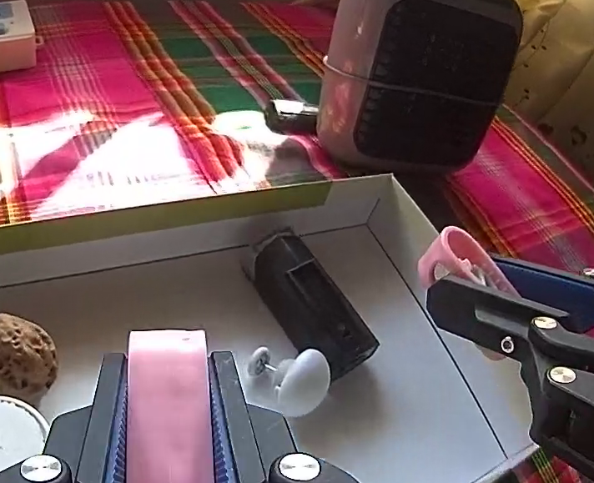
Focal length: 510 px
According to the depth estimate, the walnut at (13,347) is 5.6 inches from the camera.
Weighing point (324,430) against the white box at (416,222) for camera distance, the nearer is point (324,430).
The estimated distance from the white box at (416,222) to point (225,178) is 4.1 inches.
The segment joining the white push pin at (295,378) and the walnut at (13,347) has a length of 3.7 inches.
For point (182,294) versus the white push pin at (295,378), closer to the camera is the white push pin at (295,378).
